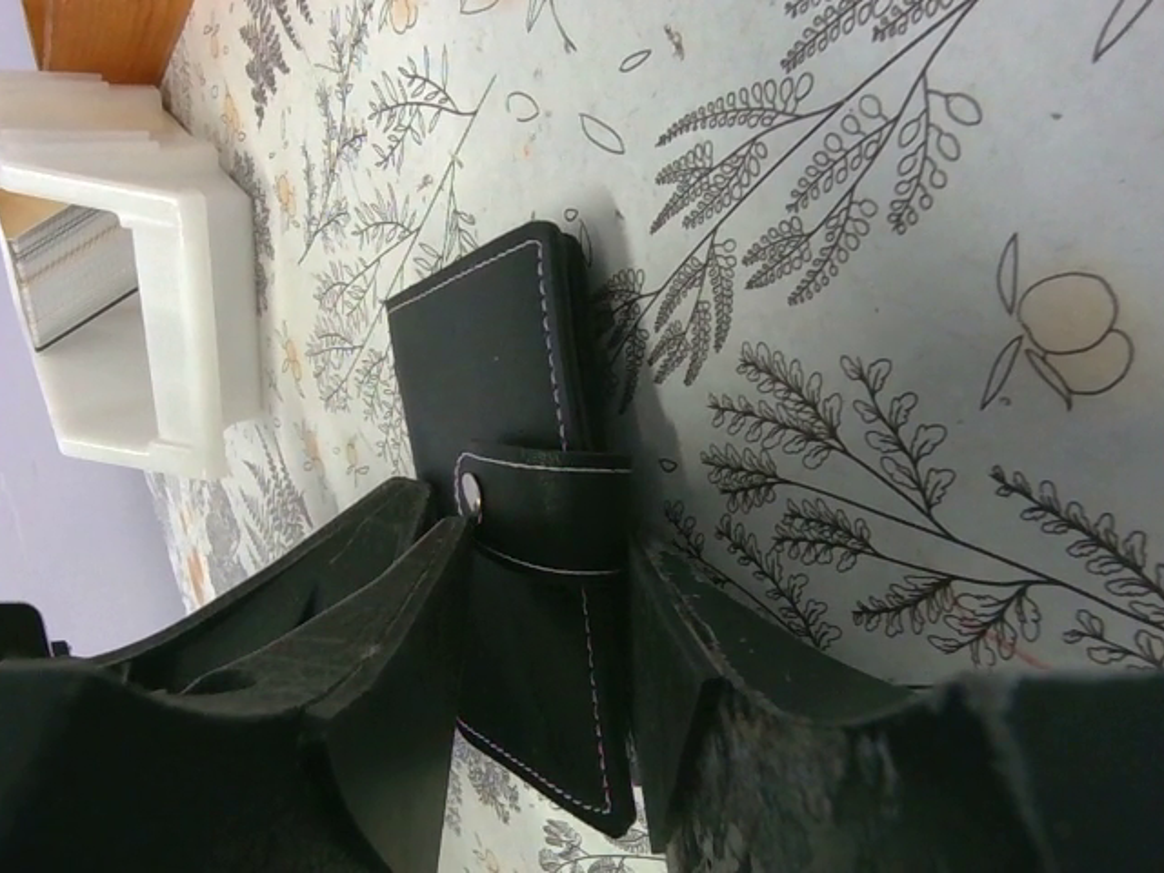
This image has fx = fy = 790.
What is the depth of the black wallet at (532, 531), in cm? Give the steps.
Real size ≈ 11.0 cm
Edges: (482, 248), (583, 821)
Size in pixels = √((583 − 482)² + (821 − 248)²) = 582 px
Distance from the camera = focal length × real size / size in pixels = 790 × 11.0 / 582 = 14.9 cm
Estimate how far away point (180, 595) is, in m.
0.735
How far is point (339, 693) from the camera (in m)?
0.070
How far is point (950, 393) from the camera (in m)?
0.095
